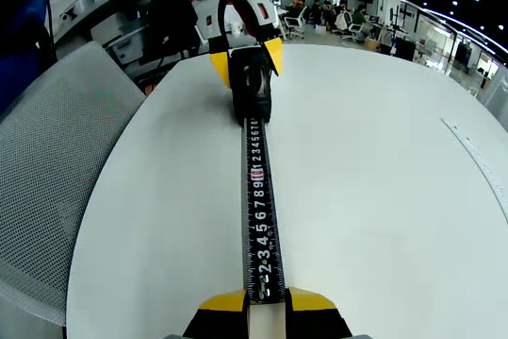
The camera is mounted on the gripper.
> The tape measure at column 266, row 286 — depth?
0.112 meters
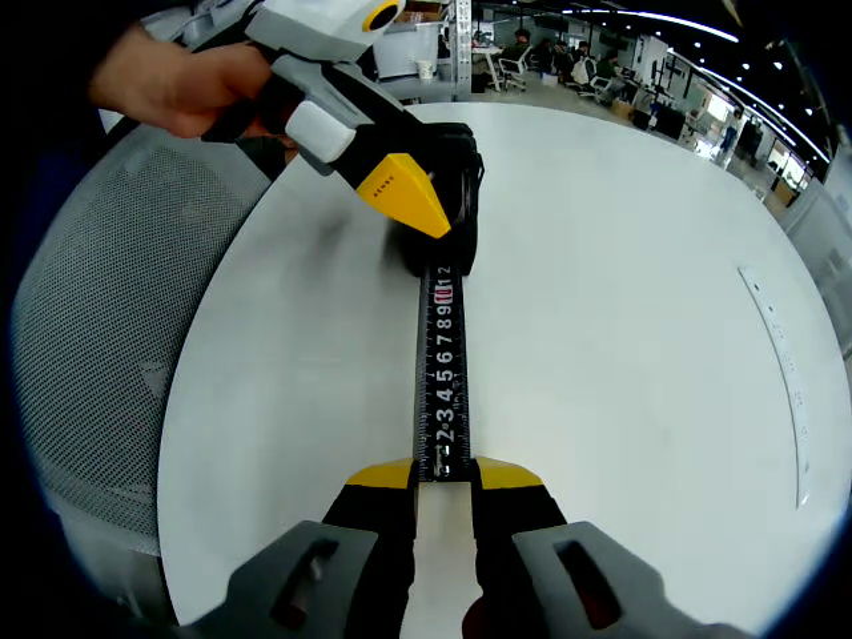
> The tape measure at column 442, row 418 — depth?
0.117 meters
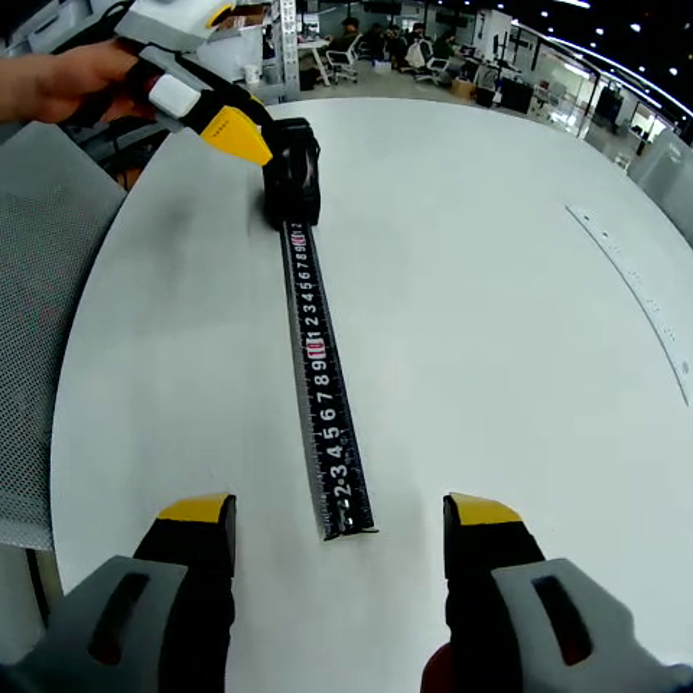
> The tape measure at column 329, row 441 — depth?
0.148 meters
